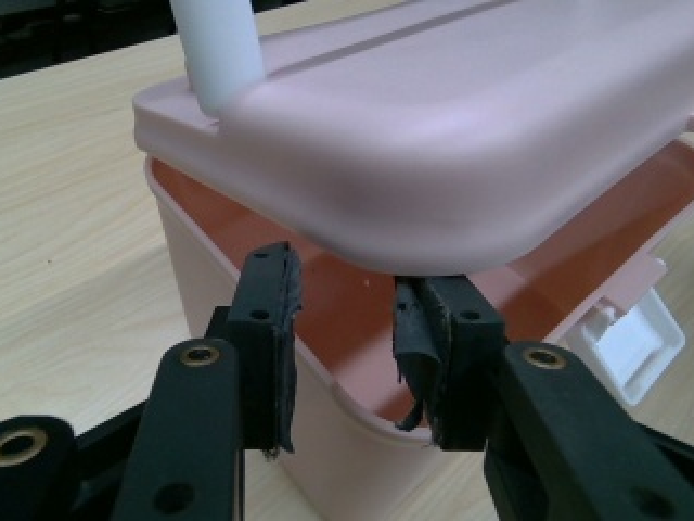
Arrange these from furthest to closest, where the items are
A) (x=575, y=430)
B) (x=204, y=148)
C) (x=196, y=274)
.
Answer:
(x=196, y=274) → (x=204, y=148) → (x=575, y=430)

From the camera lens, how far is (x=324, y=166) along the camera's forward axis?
0.089 m

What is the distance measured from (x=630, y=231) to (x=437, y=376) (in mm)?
245

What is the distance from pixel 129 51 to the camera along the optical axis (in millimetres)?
501

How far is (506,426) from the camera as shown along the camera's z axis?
0.237ft

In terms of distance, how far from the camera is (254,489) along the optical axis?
0.222 meters

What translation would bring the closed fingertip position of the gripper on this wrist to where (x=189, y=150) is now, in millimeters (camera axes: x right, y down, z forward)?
(-48, -41, 27)

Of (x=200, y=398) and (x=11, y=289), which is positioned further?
(x=11, y=289)

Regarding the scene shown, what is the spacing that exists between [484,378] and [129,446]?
0.055m

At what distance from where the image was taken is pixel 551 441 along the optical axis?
56mm

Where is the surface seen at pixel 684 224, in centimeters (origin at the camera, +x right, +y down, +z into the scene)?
(27.1, -2.9, 40.2)

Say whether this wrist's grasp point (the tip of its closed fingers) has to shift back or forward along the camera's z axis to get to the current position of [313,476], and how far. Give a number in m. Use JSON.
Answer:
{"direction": "forward", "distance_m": 0.079}

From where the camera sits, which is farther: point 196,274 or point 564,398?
point 196,274

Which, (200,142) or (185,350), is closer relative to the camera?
(185,350)

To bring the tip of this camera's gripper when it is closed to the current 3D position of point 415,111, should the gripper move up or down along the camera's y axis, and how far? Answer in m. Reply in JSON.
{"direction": "up", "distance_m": 0.034}

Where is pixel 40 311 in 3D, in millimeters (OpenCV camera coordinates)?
(-186, 31, 269)

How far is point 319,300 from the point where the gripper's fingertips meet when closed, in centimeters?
18.9

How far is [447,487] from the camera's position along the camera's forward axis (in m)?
0.238

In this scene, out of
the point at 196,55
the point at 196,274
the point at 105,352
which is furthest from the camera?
the point at 105,352

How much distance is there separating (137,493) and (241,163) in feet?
0.274

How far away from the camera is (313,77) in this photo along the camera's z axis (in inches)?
4.57

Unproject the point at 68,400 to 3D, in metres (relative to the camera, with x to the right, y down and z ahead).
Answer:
(-0.148, 0.074, 0.236)

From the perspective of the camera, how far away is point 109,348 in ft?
0.852

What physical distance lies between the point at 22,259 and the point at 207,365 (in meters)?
0.299

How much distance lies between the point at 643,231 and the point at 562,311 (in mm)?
74

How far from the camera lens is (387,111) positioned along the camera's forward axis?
88mm
